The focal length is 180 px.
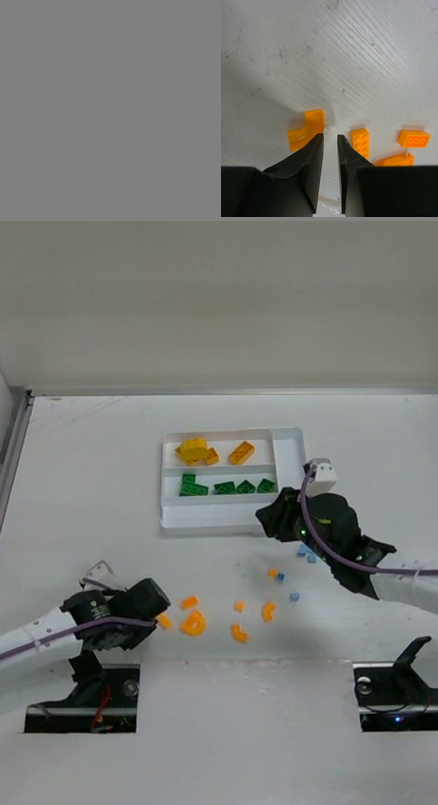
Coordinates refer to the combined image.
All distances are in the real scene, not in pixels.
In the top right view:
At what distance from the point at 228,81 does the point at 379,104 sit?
0.12m

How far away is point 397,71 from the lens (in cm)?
15.4

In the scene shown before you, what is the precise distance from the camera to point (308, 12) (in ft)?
0.39

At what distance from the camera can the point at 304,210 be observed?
0.267ft

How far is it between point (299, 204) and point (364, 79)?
4.32 inches

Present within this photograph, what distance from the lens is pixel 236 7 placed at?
0.361ft

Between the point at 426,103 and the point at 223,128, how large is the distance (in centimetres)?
18.7

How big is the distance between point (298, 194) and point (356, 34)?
0.11 metres

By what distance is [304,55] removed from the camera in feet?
0.43

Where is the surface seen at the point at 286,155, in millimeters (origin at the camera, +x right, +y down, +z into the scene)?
(-21, 23, 86)

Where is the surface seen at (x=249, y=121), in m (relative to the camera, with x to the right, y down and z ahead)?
(-0.063, 0.011, 0.143)

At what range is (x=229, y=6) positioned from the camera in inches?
4.30

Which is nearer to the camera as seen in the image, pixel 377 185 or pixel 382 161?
pixel 377 185

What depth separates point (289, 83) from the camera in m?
0.14

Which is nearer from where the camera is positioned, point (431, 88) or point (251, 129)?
point (251, 129)

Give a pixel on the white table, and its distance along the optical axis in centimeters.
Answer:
(383, 54), 14.4 centimeters

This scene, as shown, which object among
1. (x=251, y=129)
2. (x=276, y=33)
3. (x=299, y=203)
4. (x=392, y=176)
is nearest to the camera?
(x=392, y=176)

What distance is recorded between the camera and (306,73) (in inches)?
5.39
